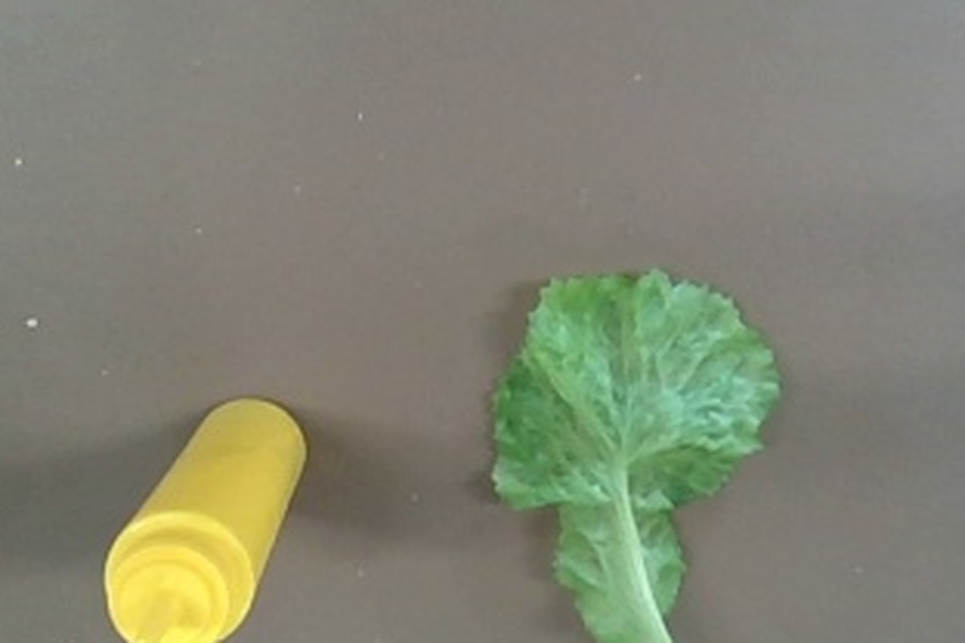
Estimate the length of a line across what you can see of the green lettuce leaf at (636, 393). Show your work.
Actual span ~ 13.7 cm
Edge pixels: (571, 587), (674, 283)
Apparent span = sqrt((674 - 571)**2 + (587 - 283)**2) = 321 px
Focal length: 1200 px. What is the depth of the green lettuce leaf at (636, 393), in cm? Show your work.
Depth = focal length * actual span / apparent span = 1200 * 13.7 / 321 = 51.2 cm
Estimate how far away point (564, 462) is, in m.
0.501
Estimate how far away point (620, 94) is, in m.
0.489
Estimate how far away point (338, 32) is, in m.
0.483
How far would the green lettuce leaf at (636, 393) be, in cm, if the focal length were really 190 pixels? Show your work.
Depth = focal length * actual span / apparent span = 190 * 13.7 / 321 = 8.1 cm
